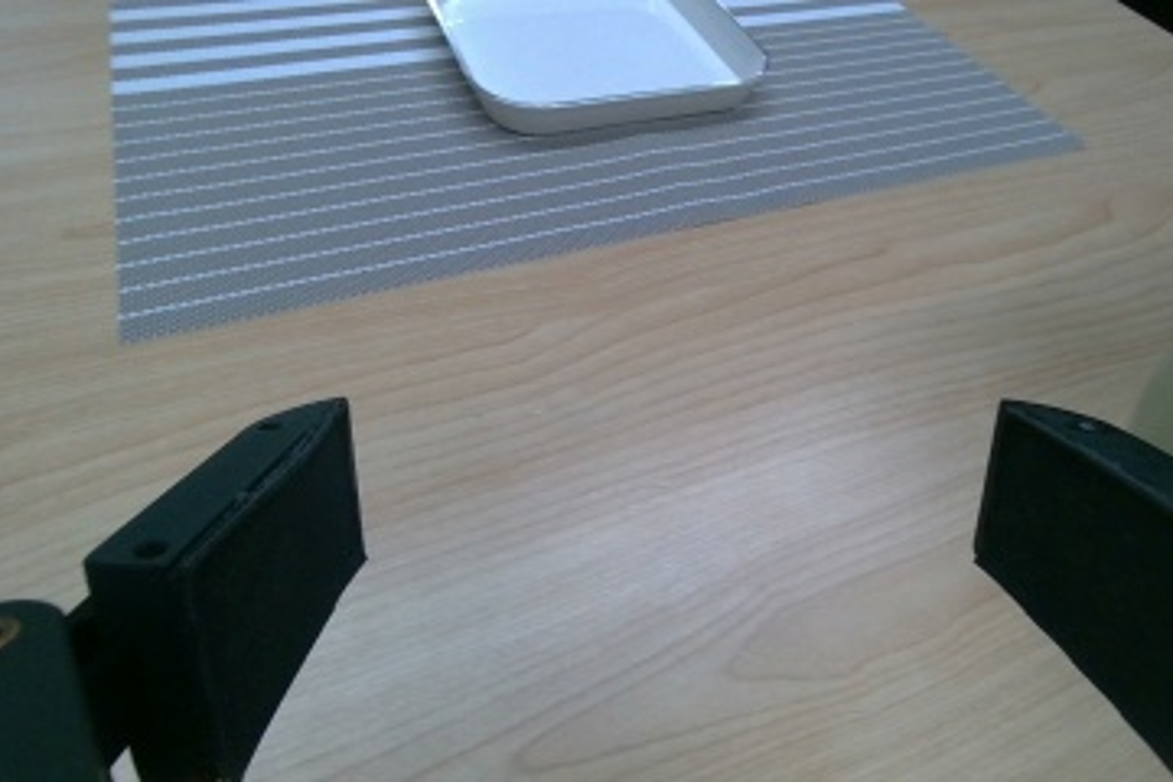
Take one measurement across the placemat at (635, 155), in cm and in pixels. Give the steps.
Actual span ≈ 45.3 cm
Opposite edges: (118, 171), (1076, 142)
Span in pixels = √((1076 - 118)² + (171 - 142)²) = 958 px
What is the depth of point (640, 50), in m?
0.372
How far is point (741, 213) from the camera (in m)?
0.301
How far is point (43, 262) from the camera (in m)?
0.248
